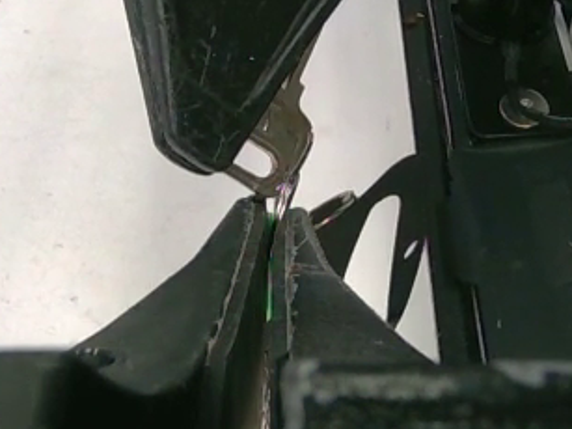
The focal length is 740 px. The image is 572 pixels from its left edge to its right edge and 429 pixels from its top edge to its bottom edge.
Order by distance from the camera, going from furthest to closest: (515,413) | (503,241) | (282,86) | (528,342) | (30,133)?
(30,133) > (503,241) > (528,342) > (282,86) > (515,413)

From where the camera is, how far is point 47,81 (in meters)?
0.52

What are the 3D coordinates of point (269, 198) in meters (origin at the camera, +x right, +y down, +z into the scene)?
(-0.003, -0.003, 0.145)

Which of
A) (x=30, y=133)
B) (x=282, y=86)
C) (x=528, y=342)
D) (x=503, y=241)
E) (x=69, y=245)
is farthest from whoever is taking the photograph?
(x=30, y=133)

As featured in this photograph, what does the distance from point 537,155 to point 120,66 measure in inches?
11.51

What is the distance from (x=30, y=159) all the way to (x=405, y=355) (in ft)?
1.48

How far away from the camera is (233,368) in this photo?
79 millimetres

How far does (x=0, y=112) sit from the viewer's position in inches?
20.19

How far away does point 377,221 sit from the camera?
1.443ft

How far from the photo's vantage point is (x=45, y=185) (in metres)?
0.48

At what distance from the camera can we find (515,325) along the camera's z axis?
0.40 meters

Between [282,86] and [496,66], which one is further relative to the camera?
[496,66]

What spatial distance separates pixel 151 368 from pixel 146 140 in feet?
1.40

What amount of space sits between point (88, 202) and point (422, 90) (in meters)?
0.23

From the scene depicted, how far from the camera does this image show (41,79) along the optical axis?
20.59 inches

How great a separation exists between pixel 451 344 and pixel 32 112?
0.32 meters

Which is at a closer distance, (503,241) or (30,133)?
(503,241)

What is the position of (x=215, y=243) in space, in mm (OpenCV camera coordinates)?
(-11, 4, 120)

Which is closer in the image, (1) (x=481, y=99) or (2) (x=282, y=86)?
(2) (x=282, y=86)

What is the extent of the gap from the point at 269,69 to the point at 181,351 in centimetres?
7.3

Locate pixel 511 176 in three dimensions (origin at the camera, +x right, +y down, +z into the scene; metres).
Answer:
(0.137, -0.024, 0.444)

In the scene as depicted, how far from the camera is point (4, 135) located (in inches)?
19.77

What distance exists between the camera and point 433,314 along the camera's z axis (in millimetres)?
410
